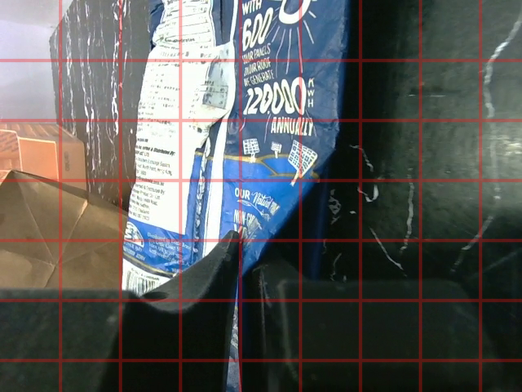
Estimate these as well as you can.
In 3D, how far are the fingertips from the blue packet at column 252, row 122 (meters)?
0.051 meters.

